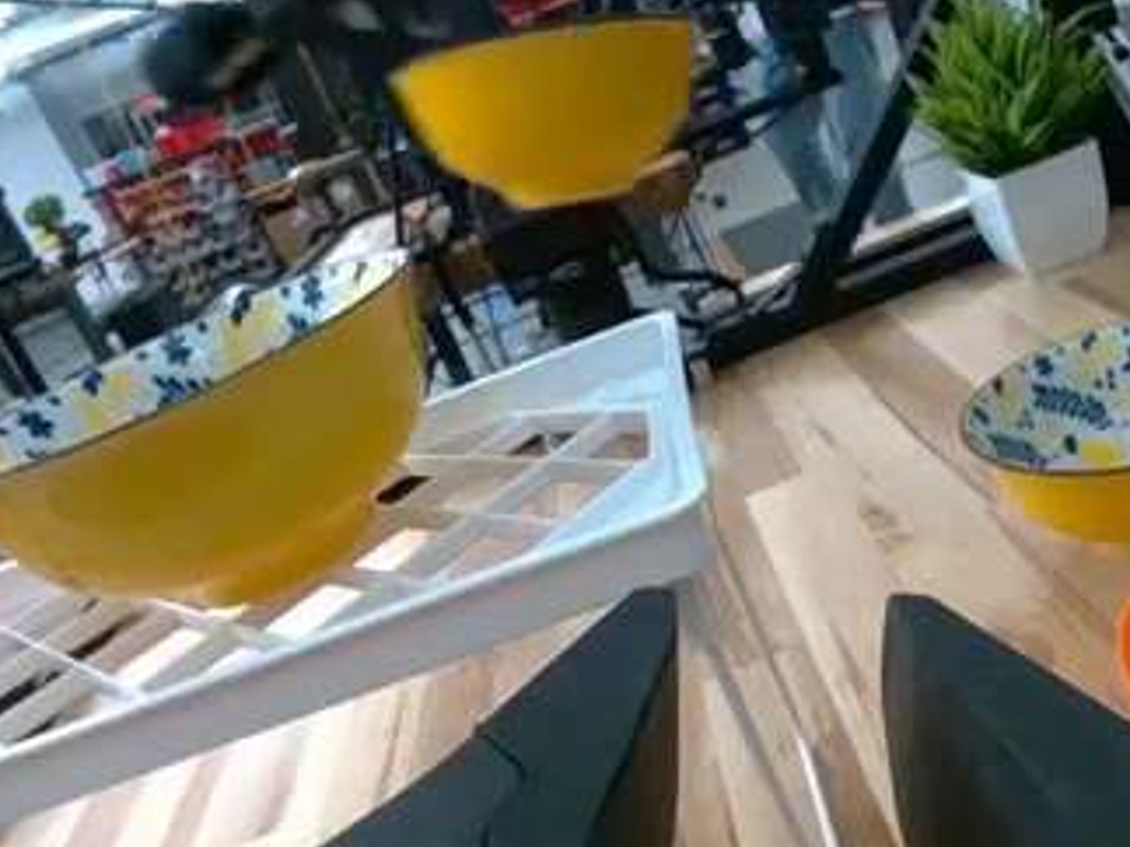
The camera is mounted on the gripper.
In real life, the top bowl @ (544,110) is about 10.5cm long.
A gripper closing on the top bowl @ (544,110) needs an opening of about 6.3cm.
Relative to the camera, the patterned bowl @ (173,481) sits at a depth of 23.5cm.
